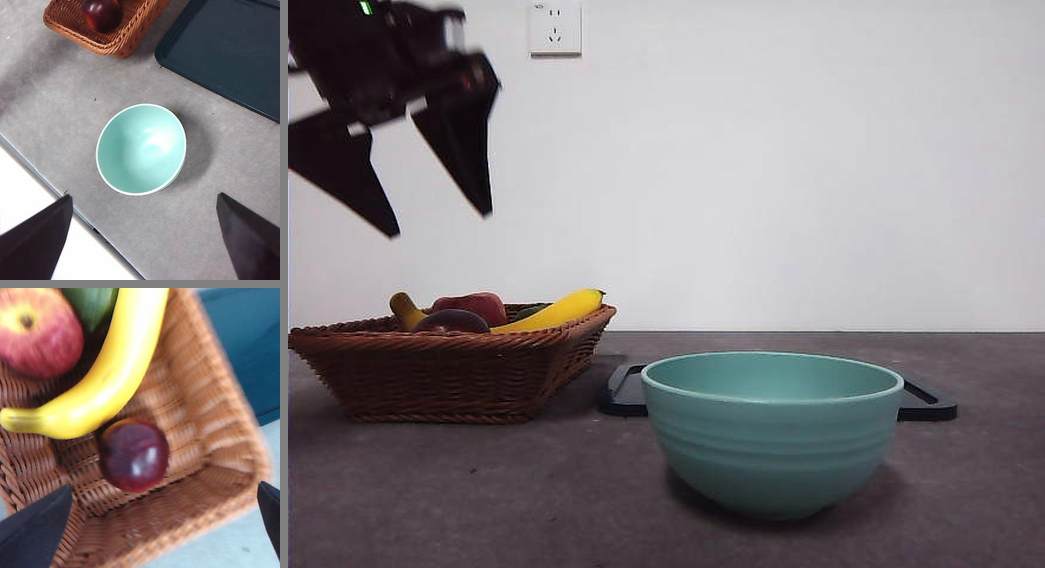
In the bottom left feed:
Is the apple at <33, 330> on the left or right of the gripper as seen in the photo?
Left.
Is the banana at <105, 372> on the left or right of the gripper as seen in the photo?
Left.
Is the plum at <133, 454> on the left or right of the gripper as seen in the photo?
Left.
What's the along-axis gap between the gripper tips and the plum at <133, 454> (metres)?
0.072 m.
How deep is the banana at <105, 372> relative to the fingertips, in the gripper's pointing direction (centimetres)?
11.7 cm.
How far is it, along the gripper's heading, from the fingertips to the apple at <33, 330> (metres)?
0.100 m.
